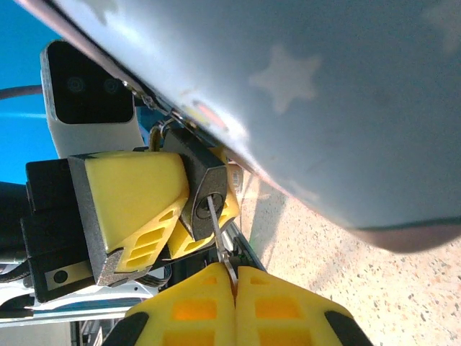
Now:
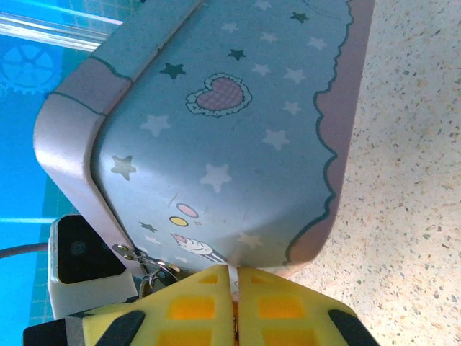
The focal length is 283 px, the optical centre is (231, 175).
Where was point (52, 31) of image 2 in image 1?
out of view
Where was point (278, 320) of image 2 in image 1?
on the gripper
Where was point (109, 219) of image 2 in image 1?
moved
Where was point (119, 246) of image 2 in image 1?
moved
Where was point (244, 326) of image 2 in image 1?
on the gripper
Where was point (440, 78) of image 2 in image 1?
out of view
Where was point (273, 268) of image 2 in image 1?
moved
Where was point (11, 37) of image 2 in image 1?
out of view
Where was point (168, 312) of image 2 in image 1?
on the gripper
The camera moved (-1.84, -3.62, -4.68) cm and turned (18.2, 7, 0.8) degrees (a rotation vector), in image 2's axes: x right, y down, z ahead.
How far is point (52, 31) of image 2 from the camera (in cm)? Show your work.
In image 1: out of view, so can't triangulate
Depth ≈ 75.2 cm
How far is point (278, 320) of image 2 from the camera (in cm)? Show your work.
In image 1: it moves with the camera, so can't triangulate
Depth ≈ 6.0 cm
